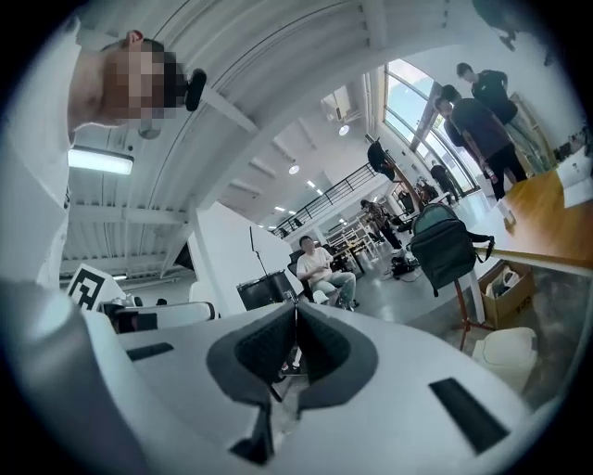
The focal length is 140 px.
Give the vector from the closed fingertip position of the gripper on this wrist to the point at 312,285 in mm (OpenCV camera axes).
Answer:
(243, 653, 1773)

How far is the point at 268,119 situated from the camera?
1285mm

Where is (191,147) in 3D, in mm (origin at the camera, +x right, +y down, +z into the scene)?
(-1230, -1034, 1254)

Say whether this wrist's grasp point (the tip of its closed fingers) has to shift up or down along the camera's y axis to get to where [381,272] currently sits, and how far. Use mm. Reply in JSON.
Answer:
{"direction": "down", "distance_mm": 710}

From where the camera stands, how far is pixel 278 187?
7.558 meters

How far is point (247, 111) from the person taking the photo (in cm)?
128.0

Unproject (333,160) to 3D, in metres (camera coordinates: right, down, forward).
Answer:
(1.935, -3.886, 6.618)

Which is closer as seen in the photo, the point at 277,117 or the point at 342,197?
the point at 277,117

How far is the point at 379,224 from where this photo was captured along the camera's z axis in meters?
3.287

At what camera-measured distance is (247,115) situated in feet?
4.333

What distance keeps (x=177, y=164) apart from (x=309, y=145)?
6381mm

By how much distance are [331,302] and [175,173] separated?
2.306 m

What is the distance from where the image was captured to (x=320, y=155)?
21.915ft

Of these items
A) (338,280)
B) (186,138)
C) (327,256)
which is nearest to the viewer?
(186,138)

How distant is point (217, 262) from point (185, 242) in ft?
4.793

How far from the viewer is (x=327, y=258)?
6.810ft

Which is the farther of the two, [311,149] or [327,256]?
[311,149]

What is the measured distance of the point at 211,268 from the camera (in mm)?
1666

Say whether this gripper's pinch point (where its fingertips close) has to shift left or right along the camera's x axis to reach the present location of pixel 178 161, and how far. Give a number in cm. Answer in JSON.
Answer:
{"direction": "left", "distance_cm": 144.5}

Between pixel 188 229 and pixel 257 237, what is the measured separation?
1347 millimetres

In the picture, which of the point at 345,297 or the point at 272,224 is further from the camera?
the point at 272,224

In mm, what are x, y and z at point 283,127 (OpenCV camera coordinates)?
(-150, -1266, 1408)

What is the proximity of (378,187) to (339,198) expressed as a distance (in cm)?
196.4

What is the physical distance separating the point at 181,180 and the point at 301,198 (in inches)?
260.63

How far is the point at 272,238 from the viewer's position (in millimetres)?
4889

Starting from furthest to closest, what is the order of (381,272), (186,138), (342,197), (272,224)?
(272,224), (342,197), (381,272), (186,138)

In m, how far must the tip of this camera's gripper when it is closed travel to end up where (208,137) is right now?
1.962
